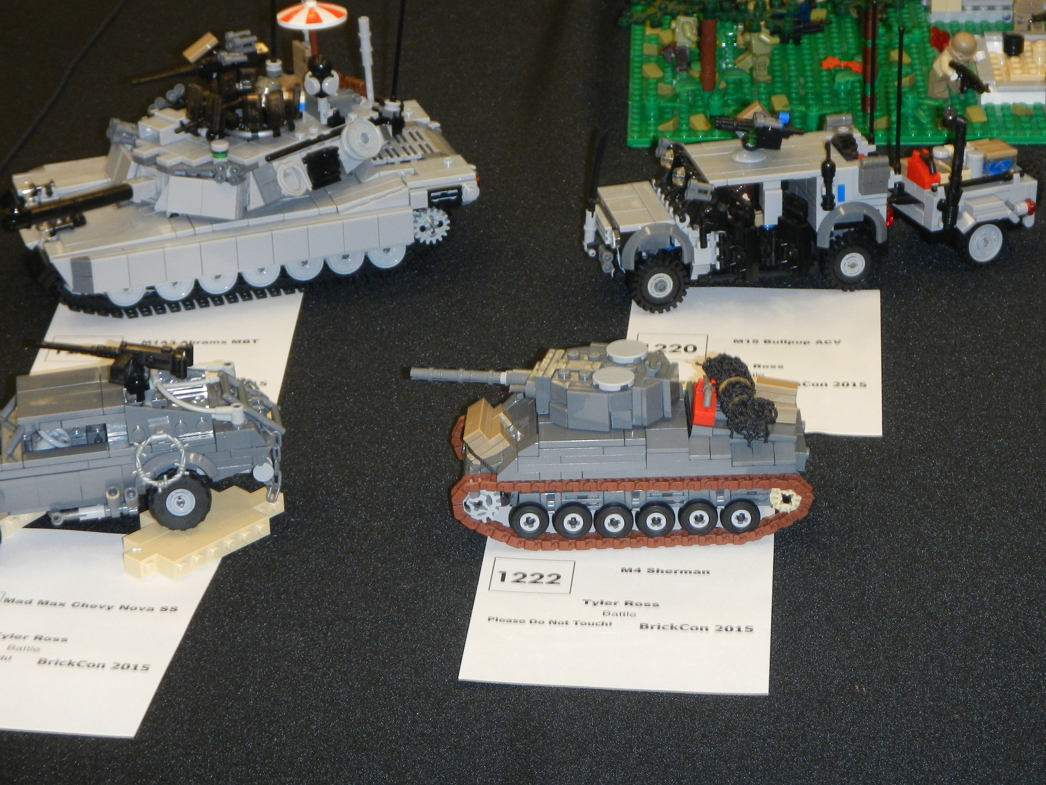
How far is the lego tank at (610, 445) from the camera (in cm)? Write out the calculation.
Opposite edges: (453, 450), (805, 437)
True span ~ 13.6 cm
Span in the image = sqrt((805 - 453)**2 + (450 - 437)**2) = 352 px
Focal length ~ 3280 px
Distance = focal length * true span / span in the image = 3280 * 13.6 / 352 = 126.7 cm
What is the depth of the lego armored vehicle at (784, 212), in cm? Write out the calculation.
Opposite edges: (584, 235), (1035, 177)
True span ~ 20.4 cm
Span in the image = sqrt((1035 - 584)**2 + (235 - 177)**2) = 455 px
Distance = focal length * true span / span in the image = 3280 * 20.4 / 455 = 147.1 cm
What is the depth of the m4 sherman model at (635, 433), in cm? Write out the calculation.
Opposite edges: (454, 452), (805, 435)
True span ~ 13.5 cm
Span in the image = sqrt((805 - 454)**2 + (452 - 435)**2) = 351 px
Distance = focal length * true span / span in the image = 3280 * 13.5 / 351 = 126.2 cm
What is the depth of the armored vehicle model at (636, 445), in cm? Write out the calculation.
Opposite edges: (452, 450), (803, 432)
True span ~ 13.5 cm
Span in the image = sqrt((803 - 452)**2 + (450 - 432)**2) = 351 px
Distance = focal length * true span / span in the image = 3280 * 13.5 / 351 = 126.2 cm
